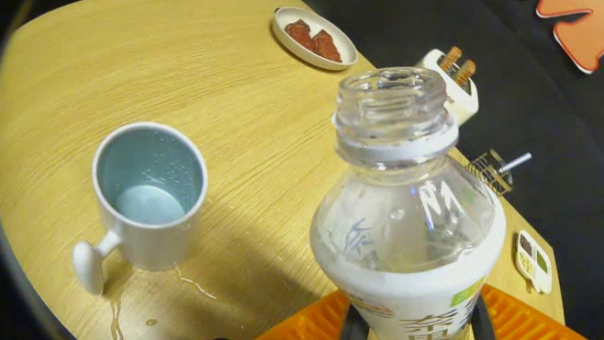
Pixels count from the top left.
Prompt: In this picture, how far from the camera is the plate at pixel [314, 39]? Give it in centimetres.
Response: 58.6 cm

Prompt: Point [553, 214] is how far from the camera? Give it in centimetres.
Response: 56.2 cm

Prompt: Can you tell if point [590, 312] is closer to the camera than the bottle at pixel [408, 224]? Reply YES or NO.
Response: NO

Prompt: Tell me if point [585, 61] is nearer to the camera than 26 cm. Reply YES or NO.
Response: NO

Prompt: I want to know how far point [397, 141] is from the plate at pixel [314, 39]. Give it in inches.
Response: 23.6 in

